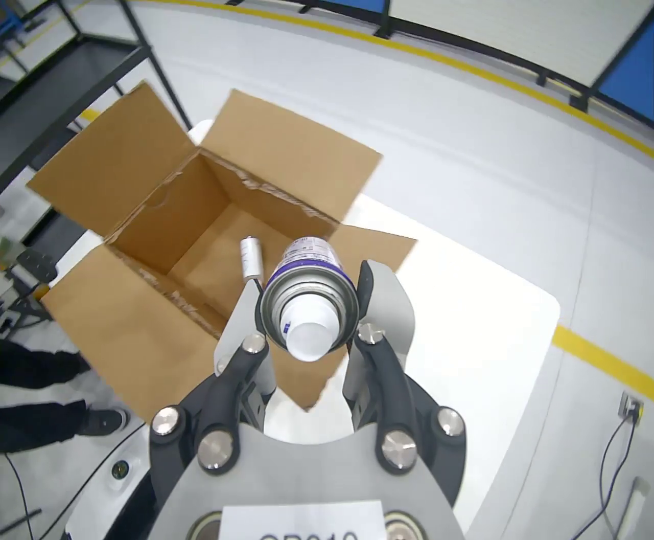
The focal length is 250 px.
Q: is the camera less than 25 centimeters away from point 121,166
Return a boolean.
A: false
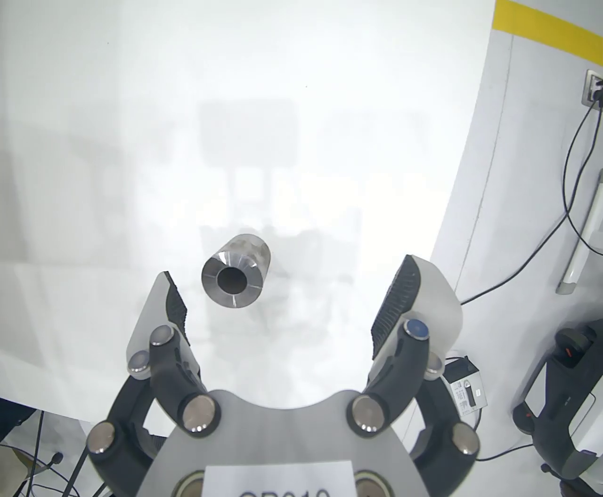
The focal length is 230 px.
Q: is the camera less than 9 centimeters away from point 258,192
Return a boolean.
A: false
